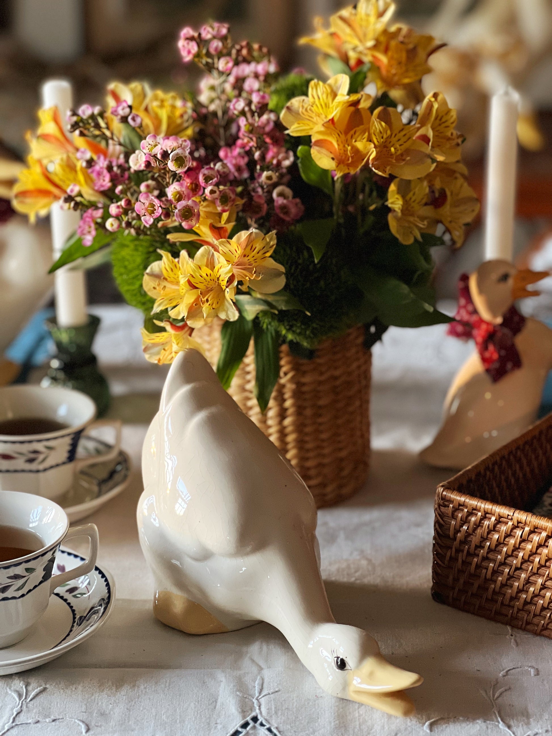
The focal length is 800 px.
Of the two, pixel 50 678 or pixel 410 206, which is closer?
pixel 50 678

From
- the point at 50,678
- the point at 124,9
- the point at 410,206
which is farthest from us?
the point at 124,9

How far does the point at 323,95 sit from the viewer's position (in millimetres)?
572

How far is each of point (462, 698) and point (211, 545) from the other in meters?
0.18

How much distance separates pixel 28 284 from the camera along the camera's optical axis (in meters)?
1.00

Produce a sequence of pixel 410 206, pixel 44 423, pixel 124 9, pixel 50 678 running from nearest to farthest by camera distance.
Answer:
pixel 50 678 → pixel 410 206 → pixel 44 423 → pixel 124 9

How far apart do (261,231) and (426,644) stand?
0.33 m

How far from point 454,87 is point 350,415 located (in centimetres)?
170

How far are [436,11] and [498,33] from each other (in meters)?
0.75

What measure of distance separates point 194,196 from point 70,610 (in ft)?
1.00

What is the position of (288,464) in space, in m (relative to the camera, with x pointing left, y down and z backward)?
(-0.01, 0.07, -0.56)

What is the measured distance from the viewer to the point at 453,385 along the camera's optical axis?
2.71 ft

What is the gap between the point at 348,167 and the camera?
0.58 meters

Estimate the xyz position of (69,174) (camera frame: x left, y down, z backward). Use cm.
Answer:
(17, -16, -67)

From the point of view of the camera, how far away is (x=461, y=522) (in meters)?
0.57

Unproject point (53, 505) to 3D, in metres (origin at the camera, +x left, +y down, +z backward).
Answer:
(0.15, 0.10, -0.56)

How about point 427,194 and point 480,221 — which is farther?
point 480,221

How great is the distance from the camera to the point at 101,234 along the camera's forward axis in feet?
2.26

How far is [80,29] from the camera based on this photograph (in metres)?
2.88

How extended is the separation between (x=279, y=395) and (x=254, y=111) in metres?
0.24

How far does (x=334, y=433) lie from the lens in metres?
0.72

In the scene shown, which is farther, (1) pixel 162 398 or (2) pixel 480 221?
(2) pixel 480 221

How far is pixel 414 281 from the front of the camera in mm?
666
